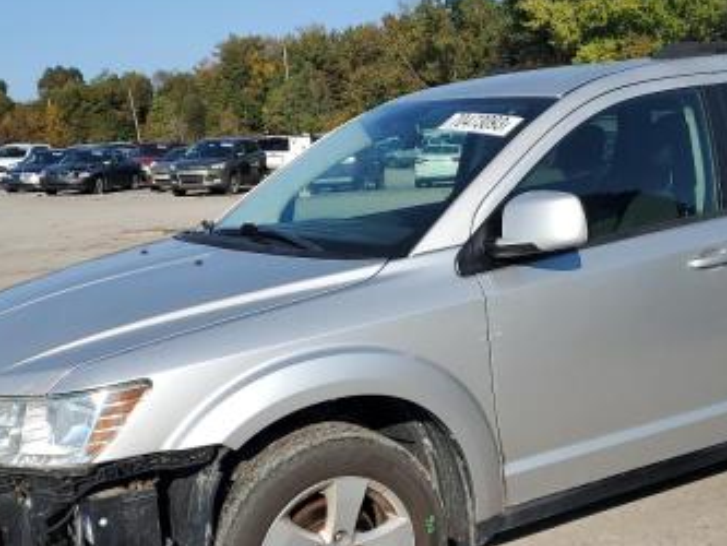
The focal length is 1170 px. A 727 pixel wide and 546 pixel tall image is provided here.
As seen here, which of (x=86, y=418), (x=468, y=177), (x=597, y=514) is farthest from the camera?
(x=597, y=514)

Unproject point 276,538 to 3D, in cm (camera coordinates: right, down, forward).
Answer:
(-26, 79, 348)

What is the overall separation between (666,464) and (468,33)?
234 ft

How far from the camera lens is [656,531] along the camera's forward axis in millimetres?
4585

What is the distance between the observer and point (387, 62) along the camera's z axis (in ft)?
248

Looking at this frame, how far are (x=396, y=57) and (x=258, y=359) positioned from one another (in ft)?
238

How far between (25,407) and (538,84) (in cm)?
226

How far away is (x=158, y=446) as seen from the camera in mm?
3336

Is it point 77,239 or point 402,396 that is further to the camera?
point 77,239

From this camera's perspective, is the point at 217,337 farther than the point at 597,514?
No

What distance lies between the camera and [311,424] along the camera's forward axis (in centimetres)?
369

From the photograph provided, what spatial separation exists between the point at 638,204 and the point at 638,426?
32.1 inches

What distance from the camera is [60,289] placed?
4367 mm

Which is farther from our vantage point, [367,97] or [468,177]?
[367,97]

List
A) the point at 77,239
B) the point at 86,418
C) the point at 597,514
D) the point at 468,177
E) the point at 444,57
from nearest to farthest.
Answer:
the point at 86,418
the point at 468,177
the point at 597,514
the point at 77,239
the point at 444,57

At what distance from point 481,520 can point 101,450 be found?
131 centimetres

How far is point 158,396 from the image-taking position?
3.35 meters

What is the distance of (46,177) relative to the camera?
41324 mm

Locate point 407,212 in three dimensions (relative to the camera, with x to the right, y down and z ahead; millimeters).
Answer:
(155, -209, 4130)

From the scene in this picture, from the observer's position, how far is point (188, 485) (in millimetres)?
3409

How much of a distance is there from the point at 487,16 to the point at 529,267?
7236 centimetres

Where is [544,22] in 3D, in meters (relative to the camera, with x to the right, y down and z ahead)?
(9.47, -12.99, 61.48)

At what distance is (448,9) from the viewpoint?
7572cm
